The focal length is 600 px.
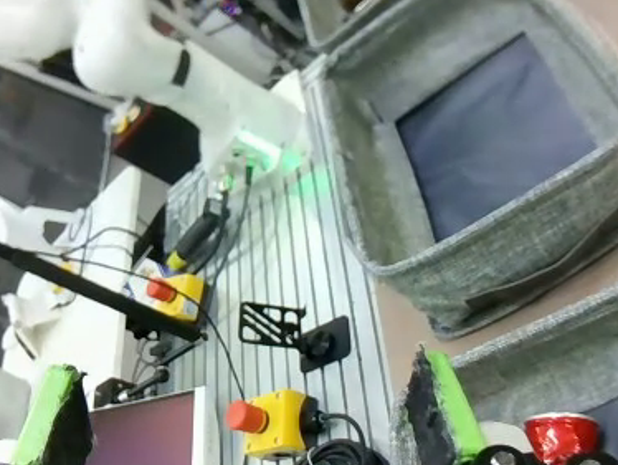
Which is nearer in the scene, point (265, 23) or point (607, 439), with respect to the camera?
point (607, 439)

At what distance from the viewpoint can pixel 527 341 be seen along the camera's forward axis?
351mm

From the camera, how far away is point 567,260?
0.396 m

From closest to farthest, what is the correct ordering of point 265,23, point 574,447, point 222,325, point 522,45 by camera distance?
point 574,447 → point 522,45 → point 222,325 → point 265,23

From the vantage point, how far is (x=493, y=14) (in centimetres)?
55.5

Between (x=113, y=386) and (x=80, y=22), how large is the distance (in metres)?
0.585

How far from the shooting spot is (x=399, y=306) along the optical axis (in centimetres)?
53.2

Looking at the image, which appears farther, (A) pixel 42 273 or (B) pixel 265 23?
(B) pixel 265 23

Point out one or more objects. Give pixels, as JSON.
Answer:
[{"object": "red can", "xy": [546, 441]}]

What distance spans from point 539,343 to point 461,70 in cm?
32.3

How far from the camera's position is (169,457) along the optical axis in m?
0.796

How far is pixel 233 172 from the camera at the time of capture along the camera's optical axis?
1040 millimetres

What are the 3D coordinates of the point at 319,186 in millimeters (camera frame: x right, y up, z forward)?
(17, 71, 933)

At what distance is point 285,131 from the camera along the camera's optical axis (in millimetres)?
1009

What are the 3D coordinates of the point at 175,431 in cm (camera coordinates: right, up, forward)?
(-18.6, -28.6, 81.8)

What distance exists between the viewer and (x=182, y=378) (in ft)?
3.171

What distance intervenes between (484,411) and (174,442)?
0.536m

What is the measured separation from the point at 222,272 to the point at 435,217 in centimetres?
55.5
